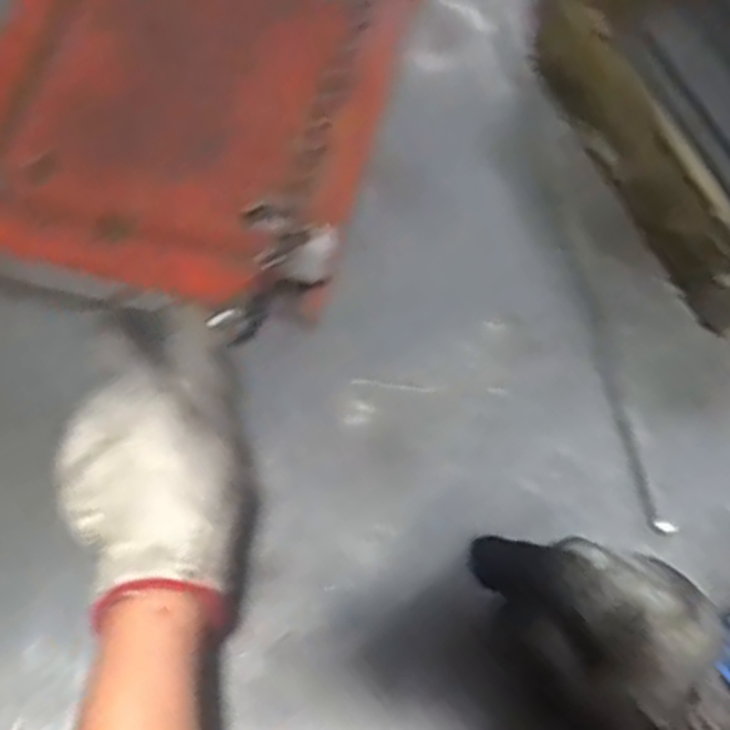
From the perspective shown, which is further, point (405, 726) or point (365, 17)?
point (365, 17)

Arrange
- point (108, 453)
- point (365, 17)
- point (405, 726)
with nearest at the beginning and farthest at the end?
point (108, 453) → point (405, 726) → point (365, 17)

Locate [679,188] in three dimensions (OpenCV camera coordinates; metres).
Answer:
(0.159, -0.089, 0.542)

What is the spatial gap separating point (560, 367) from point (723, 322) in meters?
0.089

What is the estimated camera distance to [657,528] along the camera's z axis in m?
0.514

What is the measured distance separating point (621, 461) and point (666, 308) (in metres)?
0.104

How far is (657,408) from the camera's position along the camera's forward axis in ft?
1.807

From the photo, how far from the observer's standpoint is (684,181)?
0.536m

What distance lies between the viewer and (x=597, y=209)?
1.958 feet

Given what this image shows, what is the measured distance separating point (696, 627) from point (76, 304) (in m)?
0.353

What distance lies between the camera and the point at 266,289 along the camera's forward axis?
1.865 feet

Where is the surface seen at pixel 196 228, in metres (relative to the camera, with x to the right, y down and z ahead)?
(-0.095, -0.076, 0.584)

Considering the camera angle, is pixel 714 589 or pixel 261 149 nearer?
pixel 714 589

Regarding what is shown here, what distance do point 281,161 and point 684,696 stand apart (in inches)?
14.15

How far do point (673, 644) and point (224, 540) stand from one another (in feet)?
0.642

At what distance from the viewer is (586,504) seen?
0.516 metres

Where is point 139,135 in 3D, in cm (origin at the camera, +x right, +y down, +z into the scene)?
(-13.2, -13.2, 60.7)

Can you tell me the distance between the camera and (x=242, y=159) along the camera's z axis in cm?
59.8

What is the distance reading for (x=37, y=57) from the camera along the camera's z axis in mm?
643

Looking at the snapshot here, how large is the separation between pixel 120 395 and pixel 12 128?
0.263 metres

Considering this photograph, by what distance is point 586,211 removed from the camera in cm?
59.6

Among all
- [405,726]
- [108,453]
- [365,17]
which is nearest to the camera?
[108,453]
